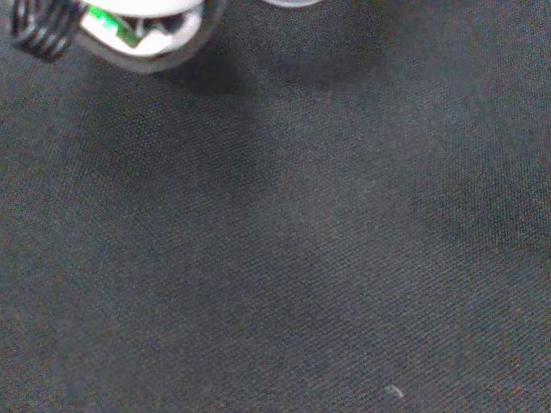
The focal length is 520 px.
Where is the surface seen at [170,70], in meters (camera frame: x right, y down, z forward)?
(-0.024, -0.031, 0.119)

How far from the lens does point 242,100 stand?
119 mm

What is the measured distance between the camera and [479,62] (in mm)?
134

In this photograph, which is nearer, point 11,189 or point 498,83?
point 11,189

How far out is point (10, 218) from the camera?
100 mm

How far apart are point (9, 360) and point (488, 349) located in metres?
0.088

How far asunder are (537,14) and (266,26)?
2.98 inches

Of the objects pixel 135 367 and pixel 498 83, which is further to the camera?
pixel 498 83

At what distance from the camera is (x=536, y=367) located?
0.339 ft

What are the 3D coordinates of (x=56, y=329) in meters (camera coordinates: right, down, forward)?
(-0.039, 0.022, 0.093)

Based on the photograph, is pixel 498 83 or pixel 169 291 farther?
pixel 498 83

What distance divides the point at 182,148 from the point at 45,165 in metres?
0.027

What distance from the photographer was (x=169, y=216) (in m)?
0.105

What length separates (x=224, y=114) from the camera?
11.7 cm

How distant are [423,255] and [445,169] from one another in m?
0.022

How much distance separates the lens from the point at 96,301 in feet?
0.316

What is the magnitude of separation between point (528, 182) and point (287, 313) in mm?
65

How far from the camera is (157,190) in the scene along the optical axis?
107mm

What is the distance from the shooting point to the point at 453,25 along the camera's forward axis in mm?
138

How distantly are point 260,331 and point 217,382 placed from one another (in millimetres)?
12

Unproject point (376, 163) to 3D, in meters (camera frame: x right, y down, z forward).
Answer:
(0.022, -0.010, 0.117)
